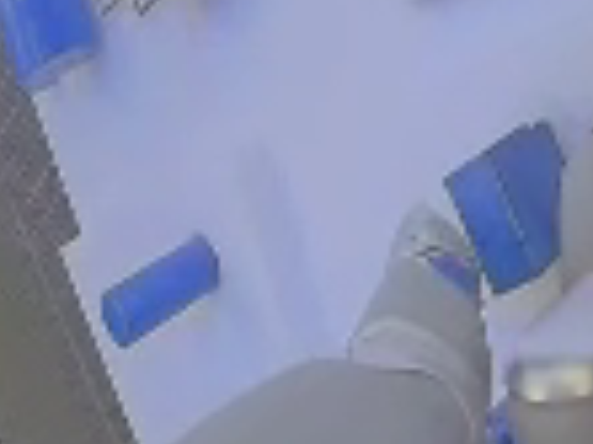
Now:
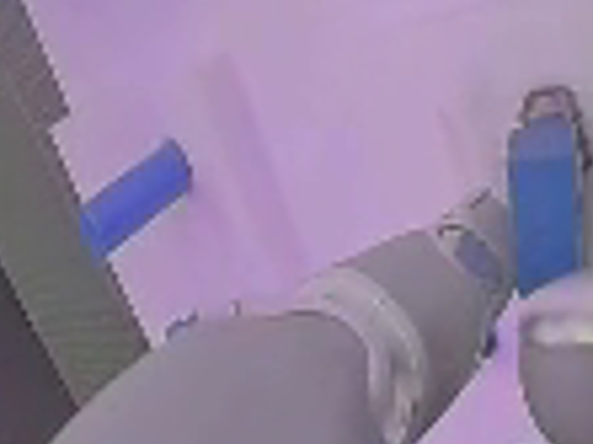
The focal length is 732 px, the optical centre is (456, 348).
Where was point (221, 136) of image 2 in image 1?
[254, 223]
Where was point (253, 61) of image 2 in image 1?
[293, 139]
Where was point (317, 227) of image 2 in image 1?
[354, 317]
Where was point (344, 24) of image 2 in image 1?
[398, 79]
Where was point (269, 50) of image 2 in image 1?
[312, 124]
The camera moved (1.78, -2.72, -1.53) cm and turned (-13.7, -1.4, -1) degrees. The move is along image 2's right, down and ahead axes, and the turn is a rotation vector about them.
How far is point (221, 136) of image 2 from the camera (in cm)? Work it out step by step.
Same point in image 1: (254, 223)
Lens distortion: too large to triangulate
Depth by eye ≈ 22.1 cm
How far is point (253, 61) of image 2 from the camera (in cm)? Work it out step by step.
Same point in image 1: (293, 139)
Lens distortion: too large to triangulate
Depth by eye ≈ 19.4 cm
